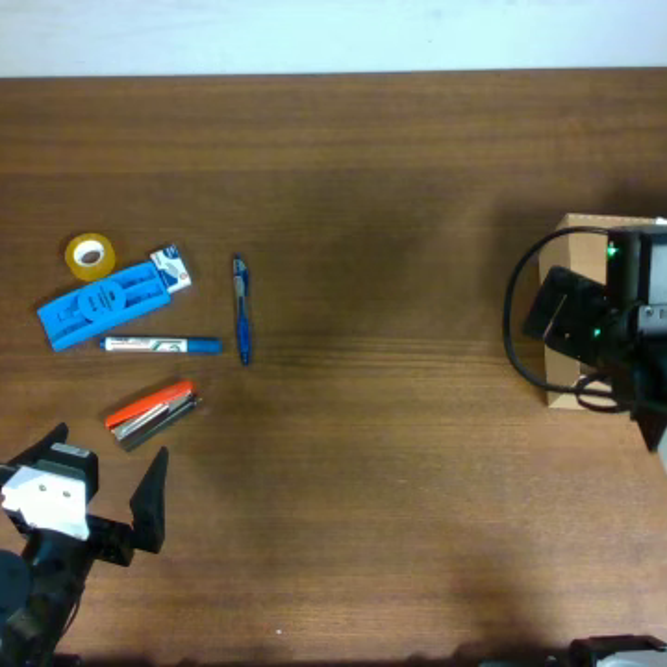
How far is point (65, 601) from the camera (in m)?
0.669
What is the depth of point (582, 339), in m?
0.718
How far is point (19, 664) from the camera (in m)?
0.603
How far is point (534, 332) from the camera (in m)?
0.748
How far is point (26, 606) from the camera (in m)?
0.590
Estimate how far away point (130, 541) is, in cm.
72.5
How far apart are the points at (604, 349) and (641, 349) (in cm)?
8.2
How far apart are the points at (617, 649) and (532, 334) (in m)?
0.268
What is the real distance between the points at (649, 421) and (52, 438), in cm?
49.6
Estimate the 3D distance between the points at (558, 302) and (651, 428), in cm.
20.1
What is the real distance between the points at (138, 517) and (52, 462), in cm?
11.5
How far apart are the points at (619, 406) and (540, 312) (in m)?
0.180
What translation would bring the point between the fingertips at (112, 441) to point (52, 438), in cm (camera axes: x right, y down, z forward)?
-5.1, -0.5, -1.2
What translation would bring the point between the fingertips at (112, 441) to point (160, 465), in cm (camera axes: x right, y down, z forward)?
4.8, 1.8, -2.5
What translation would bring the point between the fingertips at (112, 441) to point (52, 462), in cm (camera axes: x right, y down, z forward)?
-5.4, 1.8, -0.1
